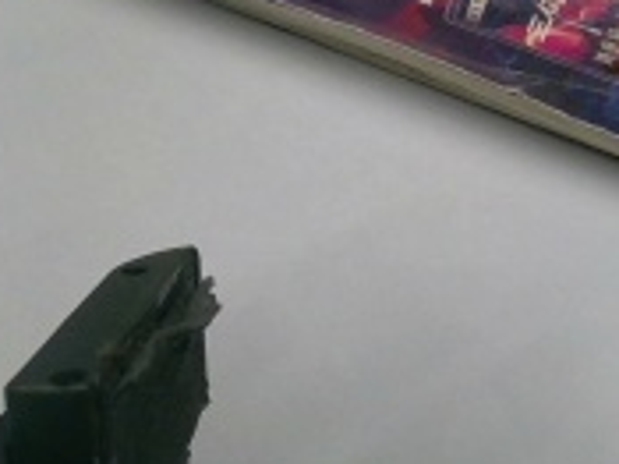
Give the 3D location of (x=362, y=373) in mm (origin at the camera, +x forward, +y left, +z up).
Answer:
(142, -10, -27)

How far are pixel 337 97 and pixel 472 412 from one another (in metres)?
0.089

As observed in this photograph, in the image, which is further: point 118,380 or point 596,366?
point 596,366

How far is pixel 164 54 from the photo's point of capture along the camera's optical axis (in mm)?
199

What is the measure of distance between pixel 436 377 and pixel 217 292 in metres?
0.046

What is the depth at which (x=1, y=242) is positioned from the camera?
15.8 centimetres

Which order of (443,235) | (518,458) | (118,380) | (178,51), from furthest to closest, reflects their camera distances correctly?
(178,51)
(443,235)
(518,458)
(118,380)

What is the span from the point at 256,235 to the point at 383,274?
0.092 feet

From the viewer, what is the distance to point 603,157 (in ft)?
0.601

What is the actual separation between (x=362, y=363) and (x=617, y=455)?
49 millimetres

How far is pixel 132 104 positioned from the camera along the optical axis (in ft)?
0.611

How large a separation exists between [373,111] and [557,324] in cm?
7.0

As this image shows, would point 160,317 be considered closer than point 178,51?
Yes

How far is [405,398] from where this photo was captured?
0.140 meters

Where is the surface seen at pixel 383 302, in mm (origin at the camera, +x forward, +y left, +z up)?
(153, -15, -14)

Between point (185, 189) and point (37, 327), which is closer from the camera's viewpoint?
point (37, 327)

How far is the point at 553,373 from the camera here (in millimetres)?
144

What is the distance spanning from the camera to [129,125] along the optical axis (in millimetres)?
181

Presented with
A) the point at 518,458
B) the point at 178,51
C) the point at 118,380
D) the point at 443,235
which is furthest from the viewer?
the point at 178,51

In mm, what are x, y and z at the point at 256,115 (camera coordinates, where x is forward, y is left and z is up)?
(186, 12, 28)

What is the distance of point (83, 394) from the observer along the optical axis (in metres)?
0.066

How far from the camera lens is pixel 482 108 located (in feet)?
0.632

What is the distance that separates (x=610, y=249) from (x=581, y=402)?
40mm
